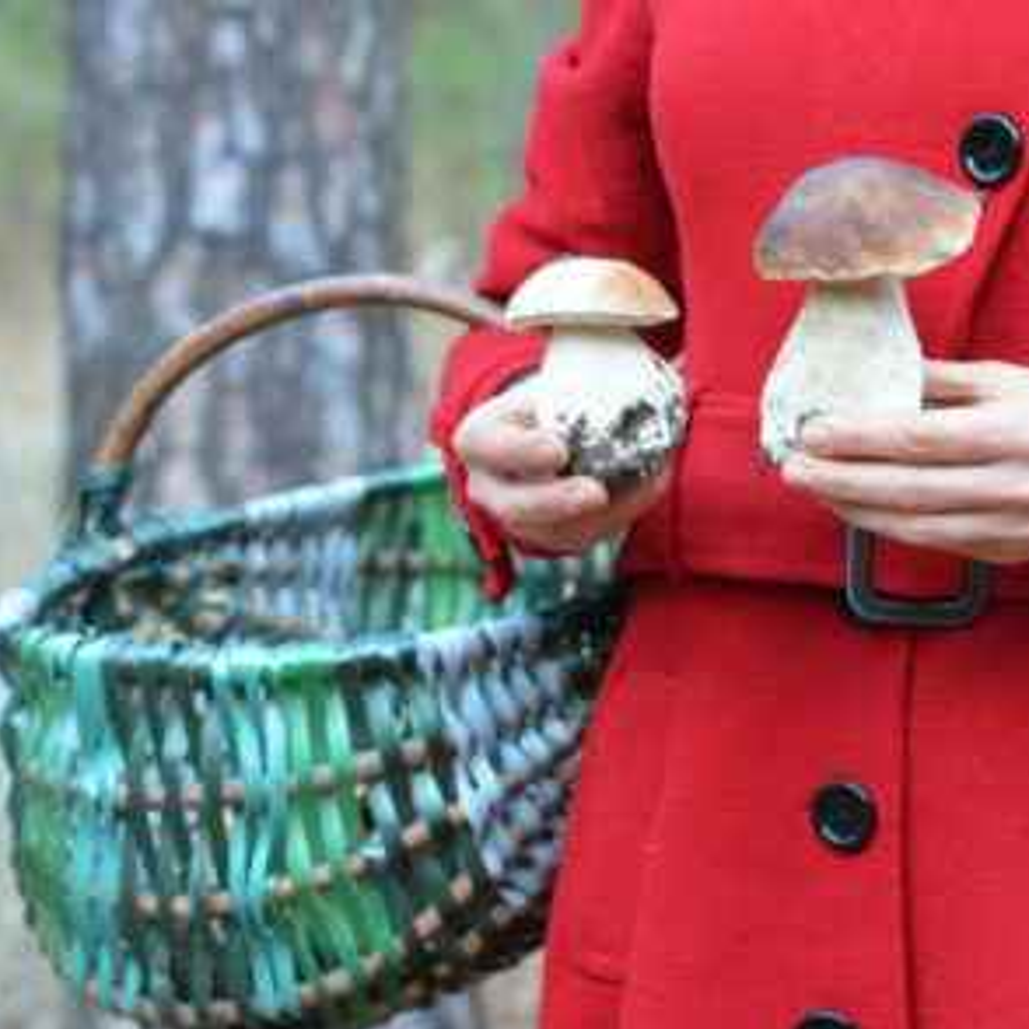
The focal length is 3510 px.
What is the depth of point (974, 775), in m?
1.436
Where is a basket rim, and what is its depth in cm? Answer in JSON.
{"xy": [225, 519], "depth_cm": 191.7}
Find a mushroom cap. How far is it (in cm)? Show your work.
Location: (866, 222)
Edges: (757, 236), (981, 208)
Size in pixels = √((981 − 757)² + (236 − 208)²) = 226 px
True size ≈ 8.5 cm
Depth = focal length × true size / size in pixels = 3510 × 8.5 / 226 = 132.0 cm
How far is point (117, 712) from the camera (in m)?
1.607
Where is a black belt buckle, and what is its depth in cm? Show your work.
Location: (908, 607)
Edges: (845, 575), (985, 607)
Size in pixels = √((985 − 845)² + (607 − 575)²) = 144 px
True size ≈ 5.9 cm
Depth = focal length × true size / size in pixels = 3510 × 5.9 / 144 = 143.8 cm
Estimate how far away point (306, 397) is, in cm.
242.1
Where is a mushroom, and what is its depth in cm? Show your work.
Location: (855, 288)
Edges: (775, 463), (897, 162)
Size in pixels = √((897 − 775)² + (463 − 162)²) = 325 px
True size ≈ 12.3 cm
Depth = focal length × true size / size in pixels = 3510 × 12.3 / 325 = 132.8 cm
